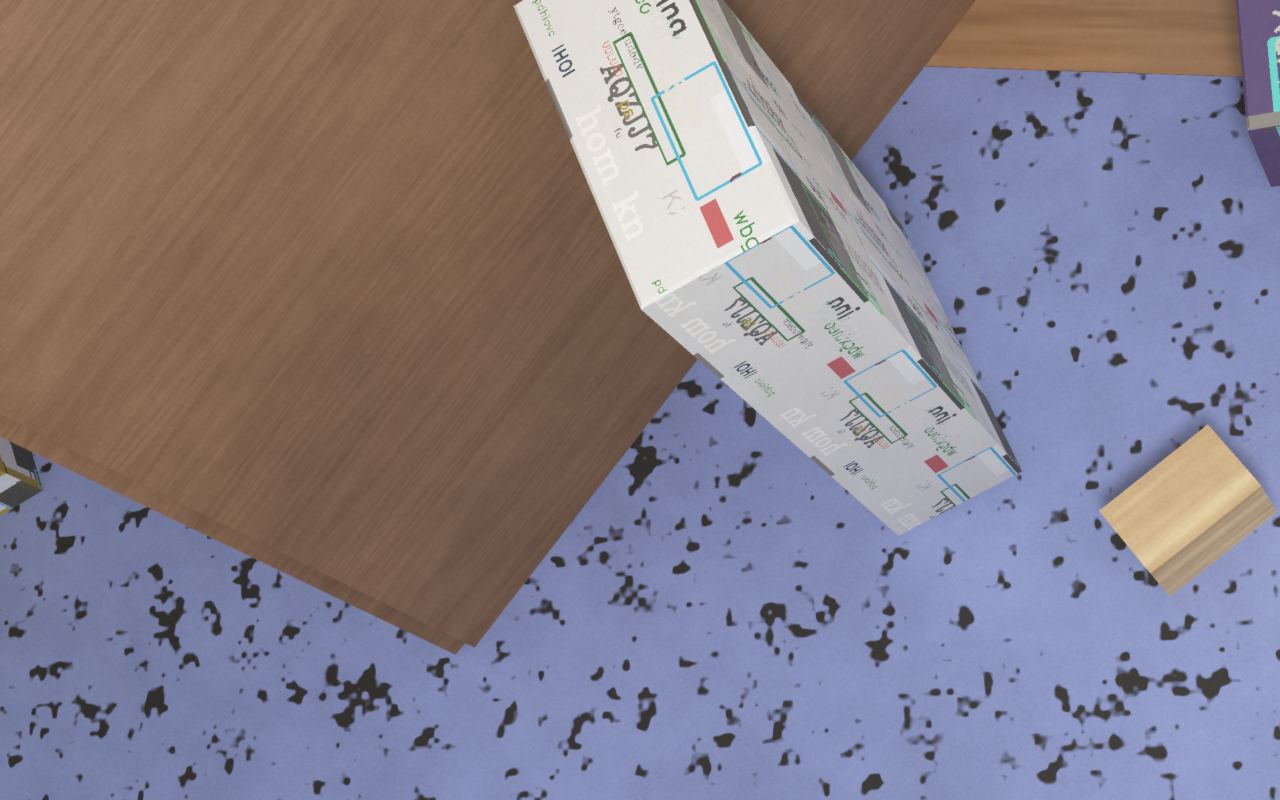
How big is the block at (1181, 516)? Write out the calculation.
Real size ≈ 3.5 cm
Endpoints: (1135, 553), (1244, 466)
Apparent size = √((1244 - 1135)² + (553 - 466)²) = 139 px
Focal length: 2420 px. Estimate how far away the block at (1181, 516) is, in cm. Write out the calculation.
Distance from the camera = focal length · real size / apparent size = 2420 · 3.5 / 139 = 60.9 cm
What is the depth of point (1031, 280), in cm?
68.4
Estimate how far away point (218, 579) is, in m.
0.761
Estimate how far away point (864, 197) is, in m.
0.649
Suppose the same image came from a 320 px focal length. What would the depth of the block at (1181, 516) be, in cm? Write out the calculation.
Distance from the camera = focal length · real size / apparent size = 320 · 3.5 / 139 = 8.1 cm
